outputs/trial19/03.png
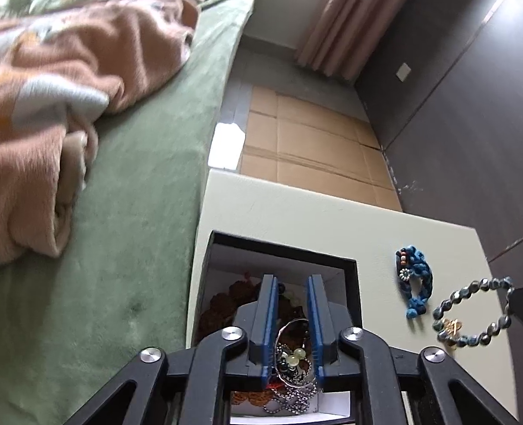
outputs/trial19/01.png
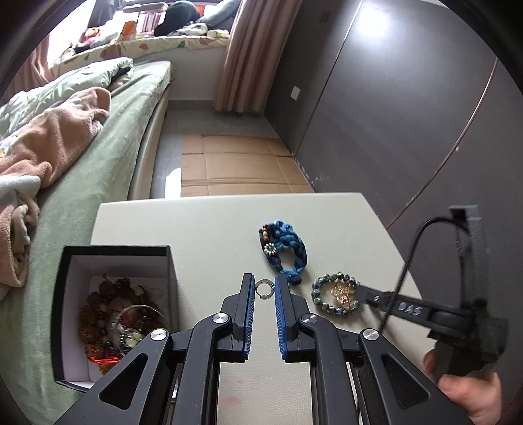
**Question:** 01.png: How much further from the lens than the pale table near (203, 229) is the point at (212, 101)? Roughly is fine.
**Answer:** Something like 114 cm.

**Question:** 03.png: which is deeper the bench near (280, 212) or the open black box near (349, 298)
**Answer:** The bench.

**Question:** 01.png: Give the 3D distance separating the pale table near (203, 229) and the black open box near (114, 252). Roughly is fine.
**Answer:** They're about 11 cm apart.

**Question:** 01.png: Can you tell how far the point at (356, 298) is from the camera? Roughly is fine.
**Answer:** Looks like 20 cm.

